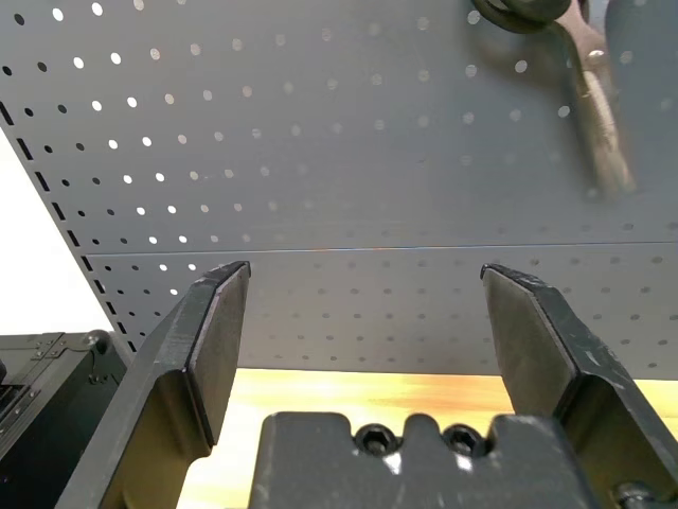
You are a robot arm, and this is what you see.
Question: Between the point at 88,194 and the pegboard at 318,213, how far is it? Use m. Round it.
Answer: 0.16 meters.

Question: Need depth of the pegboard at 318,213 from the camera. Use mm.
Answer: 266 millimeters.

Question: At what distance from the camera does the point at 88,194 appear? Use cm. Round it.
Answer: 28 centimeters.

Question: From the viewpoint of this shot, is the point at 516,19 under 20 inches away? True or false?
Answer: True.

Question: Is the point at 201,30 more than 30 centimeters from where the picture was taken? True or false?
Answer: False.

